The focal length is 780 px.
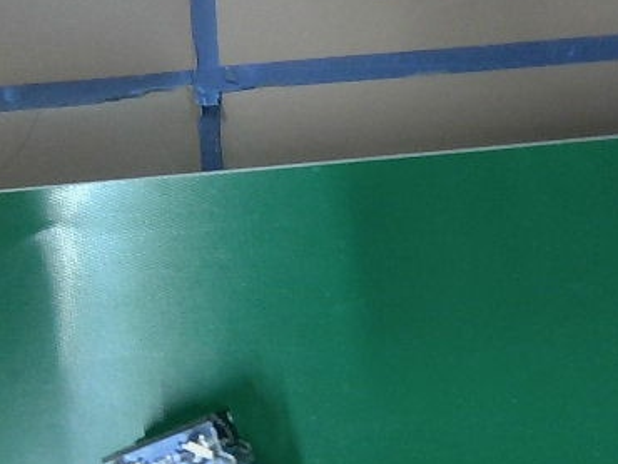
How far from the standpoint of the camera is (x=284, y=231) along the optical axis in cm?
24.3

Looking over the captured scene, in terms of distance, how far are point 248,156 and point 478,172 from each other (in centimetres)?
10.5

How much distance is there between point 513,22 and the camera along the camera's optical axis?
305mm

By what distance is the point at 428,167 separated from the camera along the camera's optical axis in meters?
0.239

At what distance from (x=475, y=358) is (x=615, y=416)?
4.7 cm

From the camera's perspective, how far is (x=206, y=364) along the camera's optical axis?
244mm

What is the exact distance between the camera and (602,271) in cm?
23.7

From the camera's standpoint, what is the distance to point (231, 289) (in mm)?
244

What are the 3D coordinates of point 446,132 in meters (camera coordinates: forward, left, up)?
(0.306, -0.054, 0.039)

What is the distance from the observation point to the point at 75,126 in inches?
12.38

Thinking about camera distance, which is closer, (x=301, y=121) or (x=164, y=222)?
(x=164, y=222)

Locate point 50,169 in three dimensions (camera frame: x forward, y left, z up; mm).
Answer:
(315, 102, 25)

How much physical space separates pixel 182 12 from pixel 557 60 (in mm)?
148

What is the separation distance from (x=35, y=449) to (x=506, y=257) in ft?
0.524

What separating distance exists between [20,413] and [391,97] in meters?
0.176

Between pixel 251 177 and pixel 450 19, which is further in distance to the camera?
pixel 450 19

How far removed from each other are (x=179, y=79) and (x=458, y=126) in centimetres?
11.1

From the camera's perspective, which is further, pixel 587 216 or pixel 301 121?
pixel 301 121

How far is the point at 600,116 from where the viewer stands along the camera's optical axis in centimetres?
30.2

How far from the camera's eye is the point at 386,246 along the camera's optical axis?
0.241m

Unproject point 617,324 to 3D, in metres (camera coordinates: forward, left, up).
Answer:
(0.236, -0.096, -0.029)
